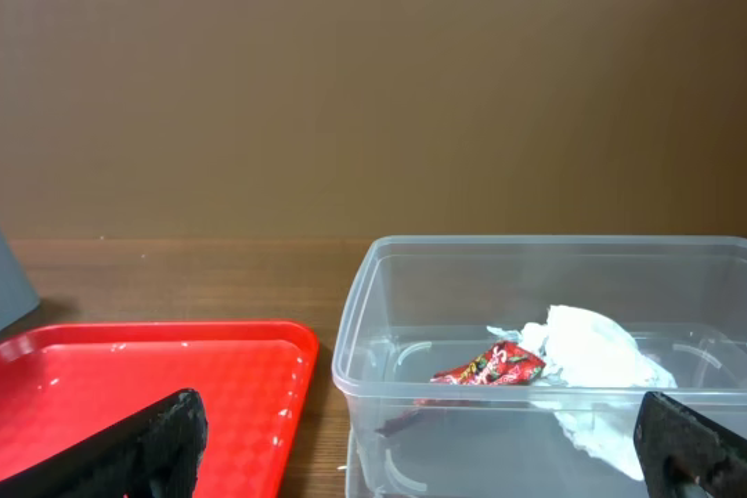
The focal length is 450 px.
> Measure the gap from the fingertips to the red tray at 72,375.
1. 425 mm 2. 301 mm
1.
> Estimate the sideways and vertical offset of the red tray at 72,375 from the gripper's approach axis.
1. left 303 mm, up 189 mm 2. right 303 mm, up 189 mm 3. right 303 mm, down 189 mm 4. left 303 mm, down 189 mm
4.
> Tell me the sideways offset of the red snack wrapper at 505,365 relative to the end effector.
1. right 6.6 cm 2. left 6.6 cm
1.
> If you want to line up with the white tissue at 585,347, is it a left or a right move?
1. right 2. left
1.
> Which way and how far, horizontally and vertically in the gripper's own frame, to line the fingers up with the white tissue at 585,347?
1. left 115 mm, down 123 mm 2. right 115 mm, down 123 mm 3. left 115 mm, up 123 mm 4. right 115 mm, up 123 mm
2.
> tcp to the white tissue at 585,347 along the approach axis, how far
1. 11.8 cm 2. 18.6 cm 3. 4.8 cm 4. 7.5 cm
2.
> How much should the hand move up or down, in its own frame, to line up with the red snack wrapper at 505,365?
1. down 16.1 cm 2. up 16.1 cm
1.
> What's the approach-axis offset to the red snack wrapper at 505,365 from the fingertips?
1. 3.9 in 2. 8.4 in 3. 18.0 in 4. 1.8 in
2.
